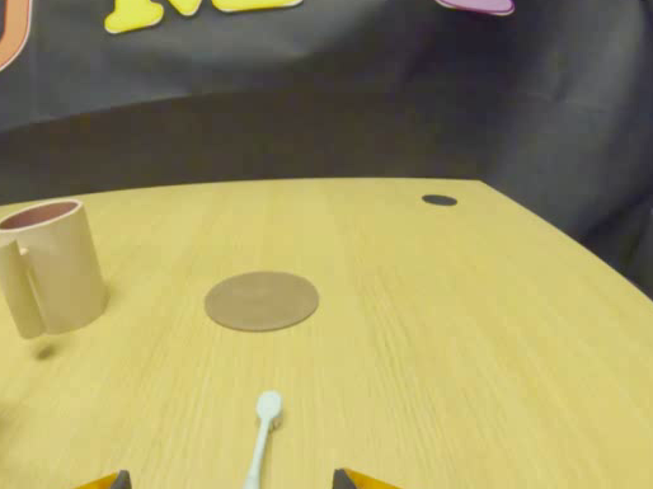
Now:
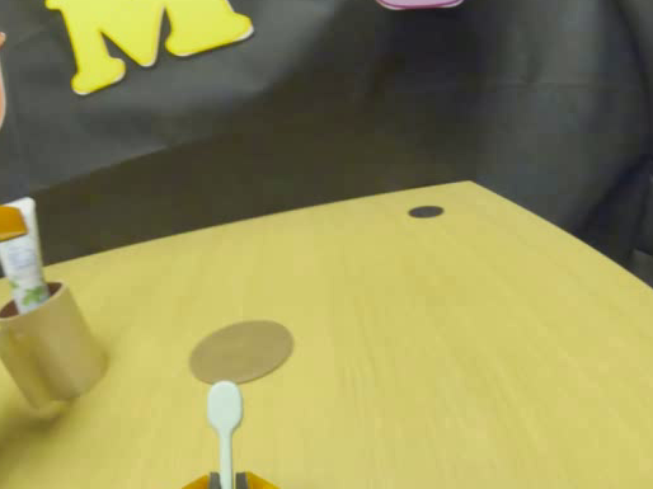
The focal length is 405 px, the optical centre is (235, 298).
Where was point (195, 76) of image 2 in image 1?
[234, 33]
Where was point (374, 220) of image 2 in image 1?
[387, 199]
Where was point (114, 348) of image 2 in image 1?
[118, 285]
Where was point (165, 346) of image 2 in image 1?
[177, 286]
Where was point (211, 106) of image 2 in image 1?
[244, 63]
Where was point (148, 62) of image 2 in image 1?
[188, 12]
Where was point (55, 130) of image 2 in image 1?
[76, 64]
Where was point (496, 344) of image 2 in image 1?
[517, 324]
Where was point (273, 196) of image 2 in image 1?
[287, 162]
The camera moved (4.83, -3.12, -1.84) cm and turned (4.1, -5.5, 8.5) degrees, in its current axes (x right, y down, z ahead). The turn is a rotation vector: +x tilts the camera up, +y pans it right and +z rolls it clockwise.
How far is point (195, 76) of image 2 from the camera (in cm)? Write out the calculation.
Match in image 1: (234, 33)
Lens distortion: too large to triangulate
Depth by eye ≈ 58.9 cm
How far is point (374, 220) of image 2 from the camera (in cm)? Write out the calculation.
Match in image 1: (387, 199)
Lens distortion: too large to triangulate
Depth by eye ≈ 53.9 cm
